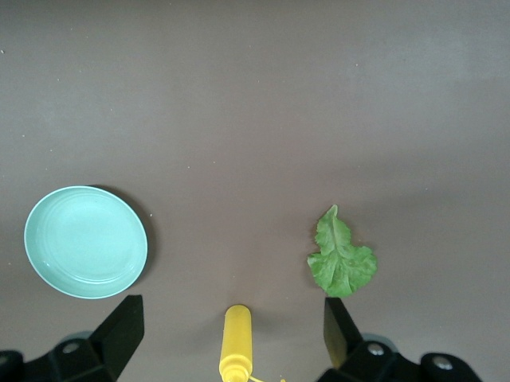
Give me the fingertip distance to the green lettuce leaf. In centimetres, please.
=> 42.0
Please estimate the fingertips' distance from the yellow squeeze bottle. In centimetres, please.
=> 34.4
